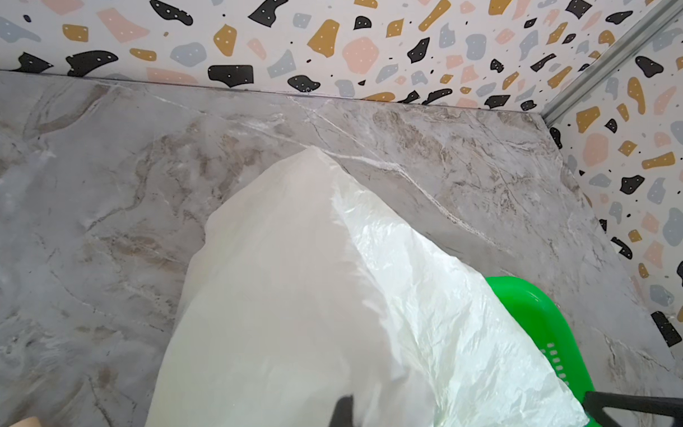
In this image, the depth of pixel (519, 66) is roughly 634 millimetres.
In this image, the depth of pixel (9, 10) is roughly 346 millimetres.
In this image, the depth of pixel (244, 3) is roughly 400 millimetres.
